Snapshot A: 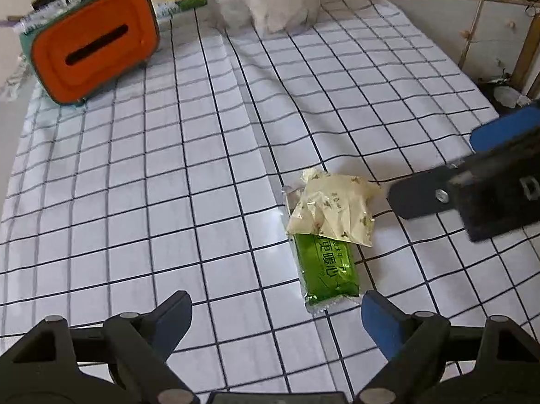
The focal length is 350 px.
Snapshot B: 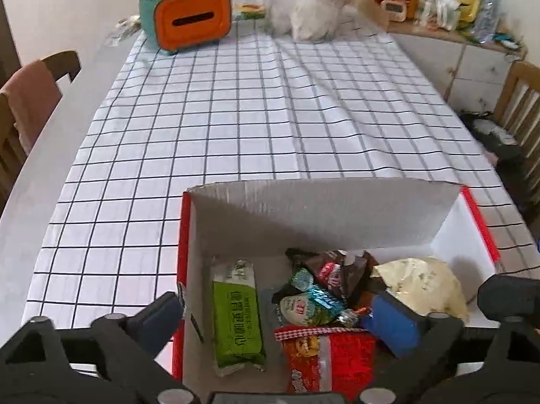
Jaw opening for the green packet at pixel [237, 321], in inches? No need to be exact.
2 inches
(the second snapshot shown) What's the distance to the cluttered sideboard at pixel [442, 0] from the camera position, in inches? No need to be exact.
33 inches
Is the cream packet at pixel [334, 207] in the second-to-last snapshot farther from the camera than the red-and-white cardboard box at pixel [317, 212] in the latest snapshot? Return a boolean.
false
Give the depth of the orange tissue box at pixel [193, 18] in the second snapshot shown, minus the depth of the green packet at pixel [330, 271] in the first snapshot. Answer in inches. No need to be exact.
15 inches
